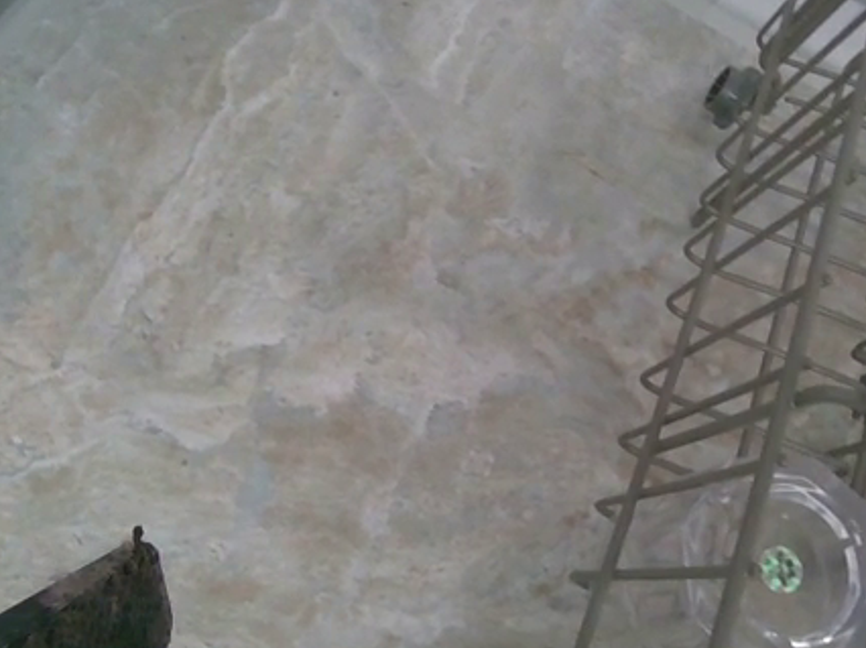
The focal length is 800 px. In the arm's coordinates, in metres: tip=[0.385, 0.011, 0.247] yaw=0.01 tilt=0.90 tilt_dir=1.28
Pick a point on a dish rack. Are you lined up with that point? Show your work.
Dish rack: at (864, 228)
Where the gripper would land if lowered straight down: (330, 607)
Offset right in the picture ≈ 0.284 m
Offset up in the picture ≈ 0.207 m
Picture right, in the arm's axes = (cos(yaw), sin(yaw)) = (cos(0.01), sin(0.01)) = (1.000, 0.010)
Picture up, in the arm's axes = (-sin(yaw), cos(yaw)) = (-0.010, 1.000)
Move = offset right × picture right + offset up × picture up = 0.284 × (1.000, 0.010) + 0.207 × (-0.010, 1.000) = (0.282, 0.210) m
Goal = tip + move = (0.385, 0.011) + (0.282, 0.210) = (0.667, 0.221) m
Distance to move = √(0.282² + 0.210²) = 0.352 m
Lined up (within 0.02 m)? 0.352 ≥ 0.02, so no
